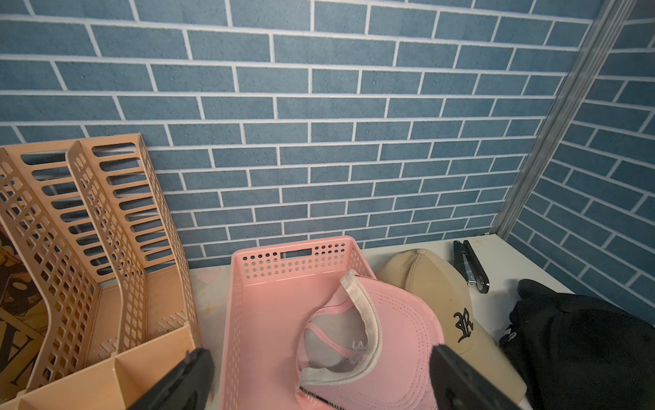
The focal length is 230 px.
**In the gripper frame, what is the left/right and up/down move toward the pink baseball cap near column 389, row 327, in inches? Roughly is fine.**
Right by 4 in / down by 7 in

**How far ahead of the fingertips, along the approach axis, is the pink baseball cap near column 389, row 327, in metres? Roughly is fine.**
About 0.16 m

